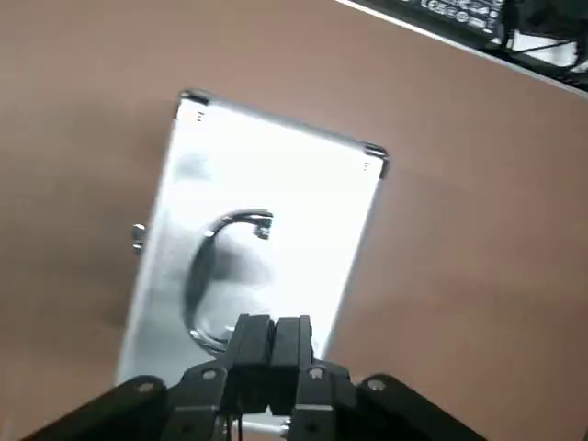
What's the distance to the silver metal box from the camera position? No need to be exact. about 300 millimetres
